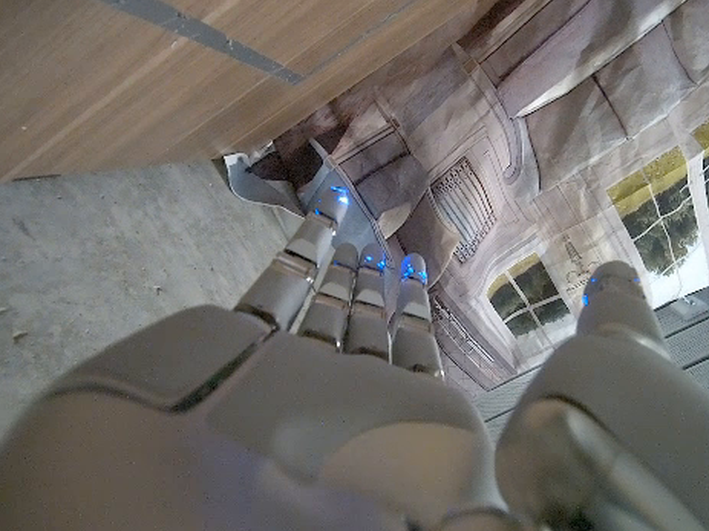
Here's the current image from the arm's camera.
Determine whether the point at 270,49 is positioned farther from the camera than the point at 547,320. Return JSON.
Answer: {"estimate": false}
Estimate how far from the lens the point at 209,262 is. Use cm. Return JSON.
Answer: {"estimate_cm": 55.8}
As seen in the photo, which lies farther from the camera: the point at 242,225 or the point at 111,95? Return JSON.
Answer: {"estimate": "point at 242,225"}
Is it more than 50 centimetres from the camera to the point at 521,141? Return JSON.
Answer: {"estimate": true}
